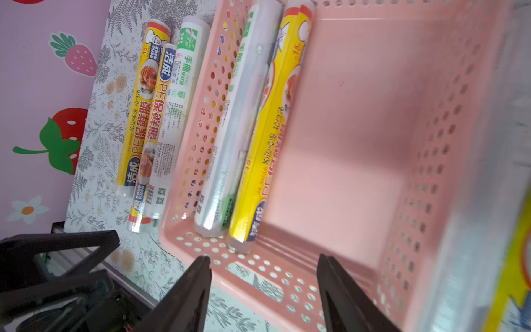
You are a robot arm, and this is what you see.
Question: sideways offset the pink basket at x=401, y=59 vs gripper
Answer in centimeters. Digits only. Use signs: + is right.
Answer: 16.1

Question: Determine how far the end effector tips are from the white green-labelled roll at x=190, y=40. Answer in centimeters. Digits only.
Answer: 33.2

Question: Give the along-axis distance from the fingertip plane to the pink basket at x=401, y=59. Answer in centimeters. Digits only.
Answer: 18.4

